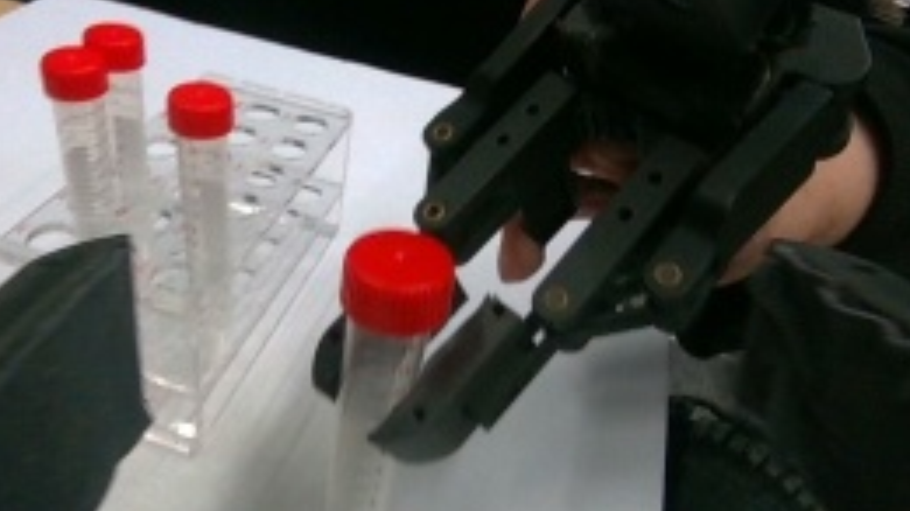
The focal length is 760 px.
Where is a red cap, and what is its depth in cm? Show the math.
Pixel: (400, 260)
Opposite edges: (344, 281), (453, 281)
Size in pixels = 453 − 344 = 109 px
Actual size ≈ 2.0 cm
Depth = focal length × actual size / size in pixels = 760 × 2.0 / 109 = 13.9 cm
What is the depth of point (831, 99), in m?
0.150
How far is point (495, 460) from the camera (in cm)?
29.7
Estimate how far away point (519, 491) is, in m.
0.287
